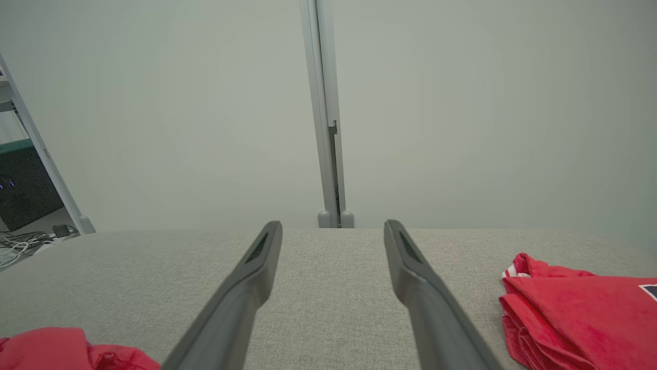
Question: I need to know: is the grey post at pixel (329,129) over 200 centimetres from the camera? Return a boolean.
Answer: false

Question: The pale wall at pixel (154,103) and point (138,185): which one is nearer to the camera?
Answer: the pale wall at pixel (154,103)

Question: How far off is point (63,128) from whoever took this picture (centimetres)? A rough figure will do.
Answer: 82 centimetres

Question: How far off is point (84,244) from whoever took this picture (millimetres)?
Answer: 486 millimetres

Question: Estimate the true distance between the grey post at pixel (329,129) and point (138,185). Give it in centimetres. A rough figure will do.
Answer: 70 centimetres

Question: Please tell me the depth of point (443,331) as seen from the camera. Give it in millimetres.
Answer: 61 millimetres

